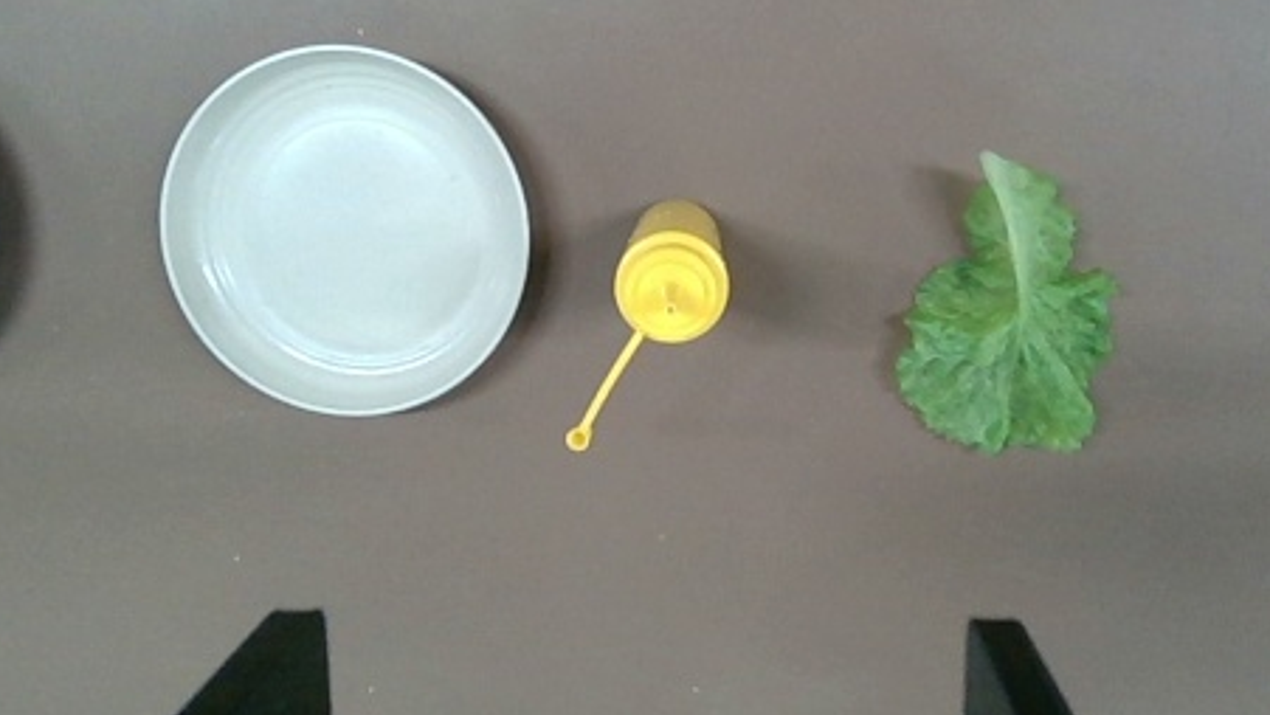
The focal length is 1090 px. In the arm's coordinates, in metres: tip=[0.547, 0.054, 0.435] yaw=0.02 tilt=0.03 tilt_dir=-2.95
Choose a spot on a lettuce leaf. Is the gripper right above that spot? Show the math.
Lettuce leaf: at (998, 361)
Spot straight below the gripper: (717, 307)
Gap right in the picture: about 0.146 m
Gap up in the picture: about -0.055 m
Picture right, in the arm's axes = (cos(yaw), sin(yaw)) = (cos(0.02), sin(0.02)) = (1.000, 0.020)
Picture up, in the arm's axes = (-sin(yaw), cos(yaw)) = (-0.020, 1.000)
Move = gap right * picture right + gap up * picture up = 0.146 * (1.000, 0.020) + (-0.055) * (-0.020, 1.000) = (0.147, -0.052) m
Target = tip + move = (0.547, 0.054) + (0.147, -0.052) = (0.694, 0.002) m
Distance to move = sqrt(0.147^2 + (-0.052)^2) = 0.156 m
Lined up (within 0.02 m)? 0.156 >= 0.02, so no
